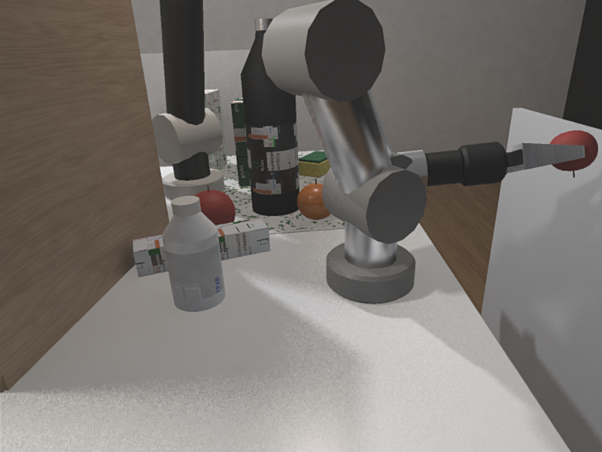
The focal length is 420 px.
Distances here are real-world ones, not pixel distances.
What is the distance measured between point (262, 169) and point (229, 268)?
0.206 metres

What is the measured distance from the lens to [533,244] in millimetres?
961

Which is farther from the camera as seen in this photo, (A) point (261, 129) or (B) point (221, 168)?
(B) point (221, 168)

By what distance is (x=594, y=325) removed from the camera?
76.5 centimetres

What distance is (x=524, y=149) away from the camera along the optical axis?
0.575 m

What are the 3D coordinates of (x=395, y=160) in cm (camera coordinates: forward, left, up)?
(61.3, -13.8, 9.6)

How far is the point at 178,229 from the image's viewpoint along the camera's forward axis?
44.4 cm

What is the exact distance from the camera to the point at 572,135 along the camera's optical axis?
61.0cm

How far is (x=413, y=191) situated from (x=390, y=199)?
0.030 metres

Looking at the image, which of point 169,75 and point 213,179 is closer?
point 169,75

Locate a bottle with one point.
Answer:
(193, 257)

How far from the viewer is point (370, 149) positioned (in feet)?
1.362

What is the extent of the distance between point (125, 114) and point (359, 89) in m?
0.340

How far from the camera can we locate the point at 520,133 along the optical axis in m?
1.005

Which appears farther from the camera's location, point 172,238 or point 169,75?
point 169,75

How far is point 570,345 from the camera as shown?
2.751ft

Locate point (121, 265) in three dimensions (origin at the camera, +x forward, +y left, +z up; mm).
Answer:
(551, 236, -52)

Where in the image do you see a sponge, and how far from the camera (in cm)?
[314,164], 92.7 cm

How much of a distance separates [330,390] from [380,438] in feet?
0.195
